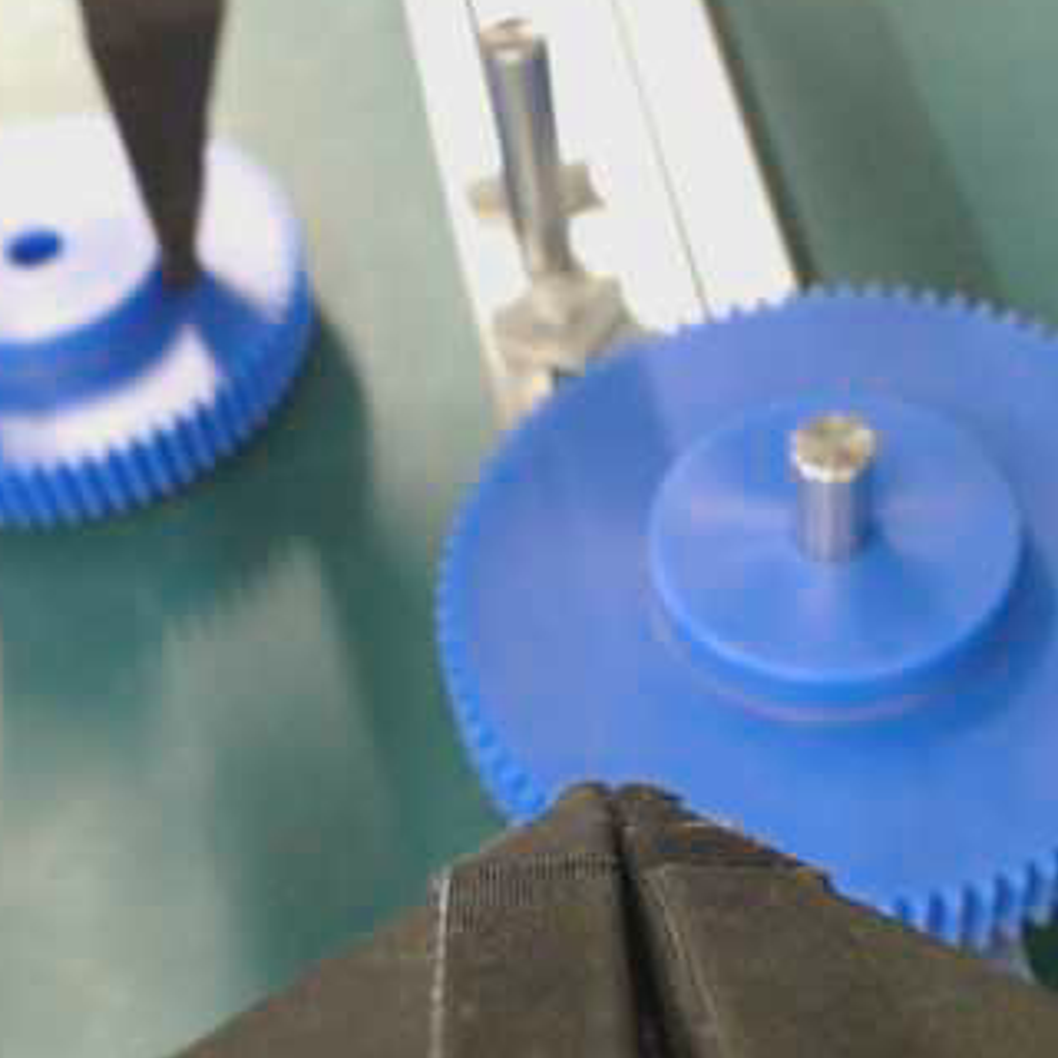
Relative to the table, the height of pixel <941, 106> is 0.0 cm.
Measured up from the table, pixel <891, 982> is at 22.2 cm.
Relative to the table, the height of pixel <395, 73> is 0.0 cm.
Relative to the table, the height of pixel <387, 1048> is 22.8 cm.
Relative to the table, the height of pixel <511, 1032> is 22.7 cm.
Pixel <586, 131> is 1.7 cm above the table.
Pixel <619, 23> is 1.5 cm above the table.
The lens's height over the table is 30.9 cm.
